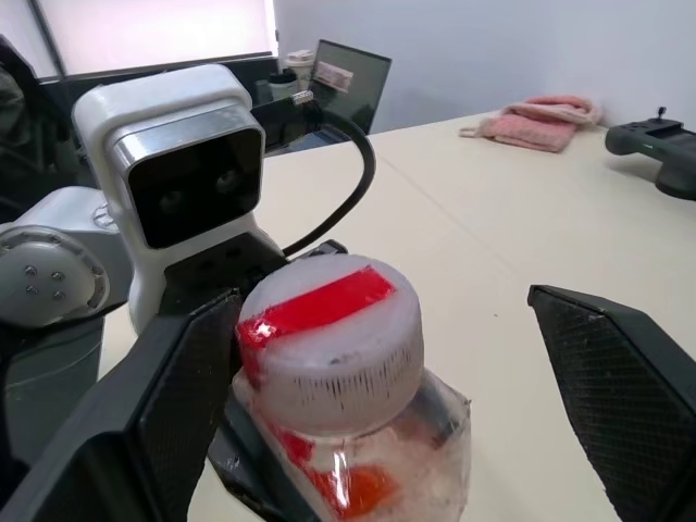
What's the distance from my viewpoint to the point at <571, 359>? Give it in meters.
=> 0.085
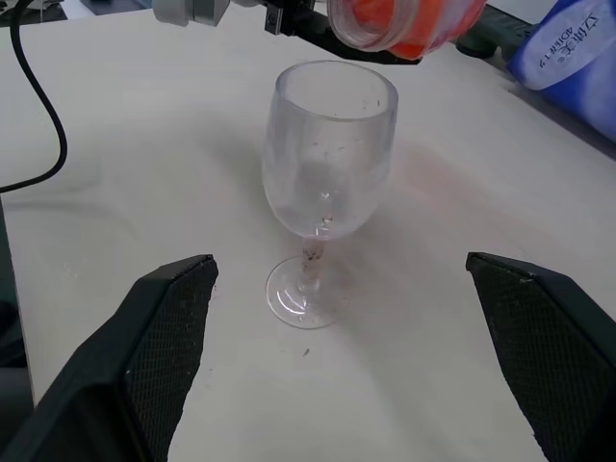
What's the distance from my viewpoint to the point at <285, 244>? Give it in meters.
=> 0.322
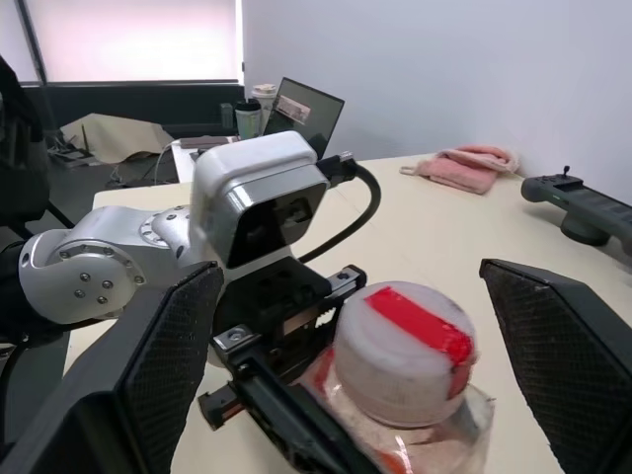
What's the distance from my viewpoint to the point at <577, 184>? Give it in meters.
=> 0.606
